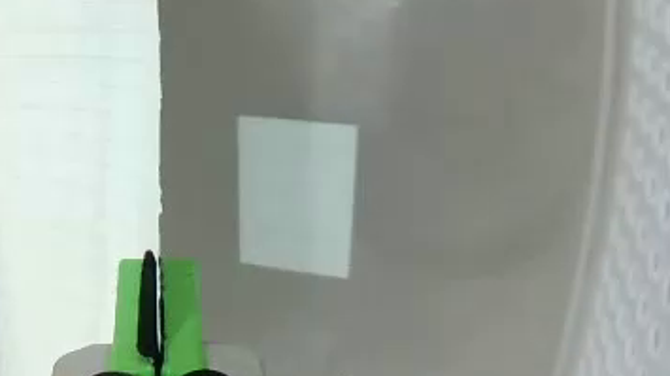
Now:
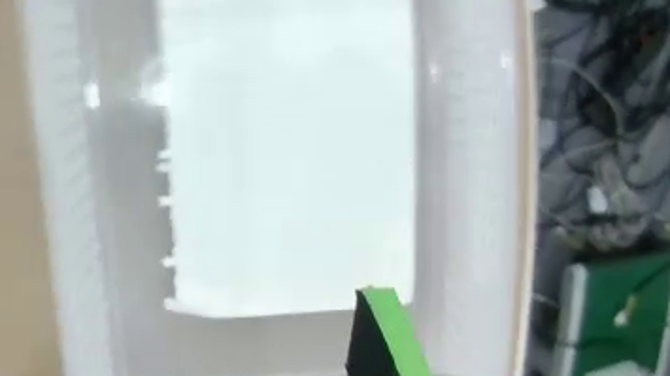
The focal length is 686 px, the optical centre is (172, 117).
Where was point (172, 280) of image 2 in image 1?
hidden
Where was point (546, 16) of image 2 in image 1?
out of view
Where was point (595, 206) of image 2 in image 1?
out of view
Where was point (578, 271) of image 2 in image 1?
out of view
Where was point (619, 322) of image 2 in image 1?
out of view
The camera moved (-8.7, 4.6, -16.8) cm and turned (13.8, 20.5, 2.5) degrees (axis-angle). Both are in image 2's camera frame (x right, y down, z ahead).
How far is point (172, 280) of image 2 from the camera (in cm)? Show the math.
Match in image 1: hidden, so can't triangulate
Depth by eye ≈ 36.8 cm
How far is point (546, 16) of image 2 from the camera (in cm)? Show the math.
Match in image 1: out of view, so can't triangulate
Depth by eye ≈ 115.8 cm
